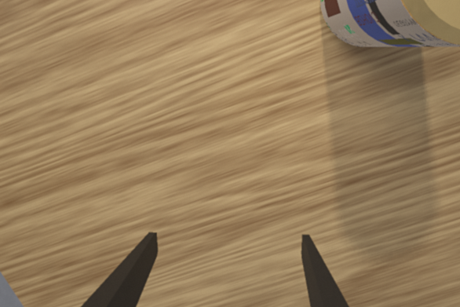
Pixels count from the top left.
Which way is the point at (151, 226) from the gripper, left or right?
left

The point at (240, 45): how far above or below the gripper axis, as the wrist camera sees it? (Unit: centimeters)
up 7.5 centimeters

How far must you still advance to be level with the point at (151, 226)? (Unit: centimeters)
about 12.2 centimeters

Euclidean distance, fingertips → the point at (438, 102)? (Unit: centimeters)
about 19.5 centimeters

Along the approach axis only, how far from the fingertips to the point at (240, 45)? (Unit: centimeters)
about 12.4 centimeters

